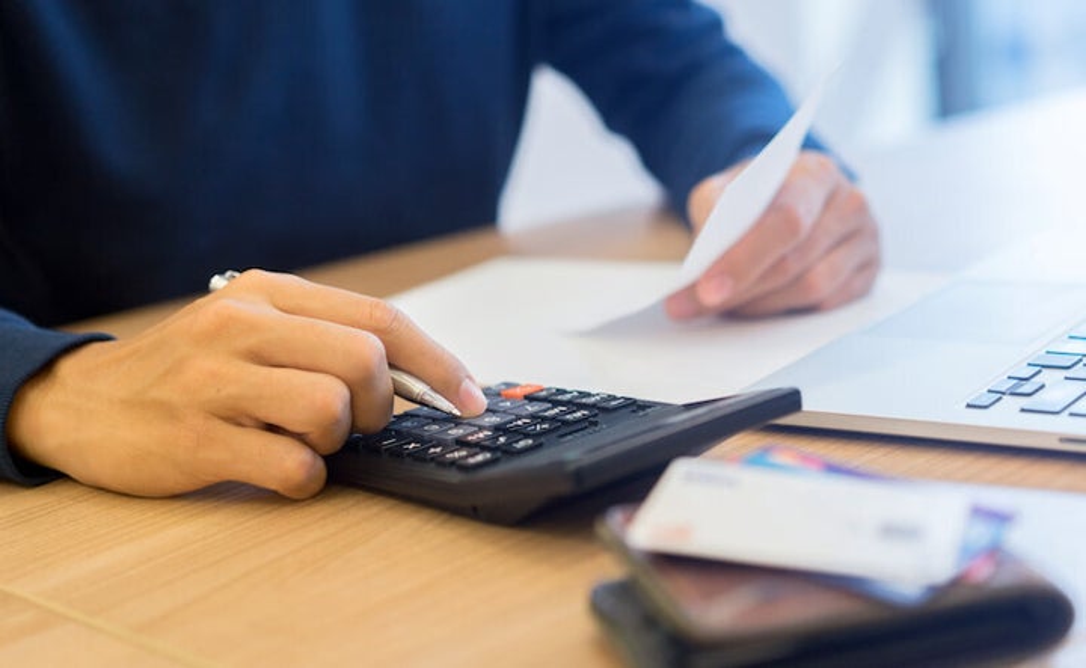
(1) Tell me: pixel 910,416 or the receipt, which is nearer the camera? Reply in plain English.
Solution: Pixel 910,416, I think.
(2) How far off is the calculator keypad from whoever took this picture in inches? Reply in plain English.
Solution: 30.6 in or so.
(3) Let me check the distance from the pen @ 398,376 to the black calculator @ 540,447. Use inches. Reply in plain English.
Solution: 3.2 in
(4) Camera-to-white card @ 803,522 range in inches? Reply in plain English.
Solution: I'd estimate 23.8 in.
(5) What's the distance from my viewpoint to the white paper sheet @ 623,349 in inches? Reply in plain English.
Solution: About 37.0 in.
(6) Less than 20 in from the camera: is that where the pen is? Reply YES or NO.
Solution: NO.
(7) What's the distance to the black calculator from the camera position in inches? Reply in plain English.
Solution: Roughly 29.4 in from the viewpoint.
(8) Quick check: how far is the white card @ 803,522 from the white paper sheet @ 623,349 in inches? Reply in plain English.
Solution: Roughly 13.4 in in a straight line.
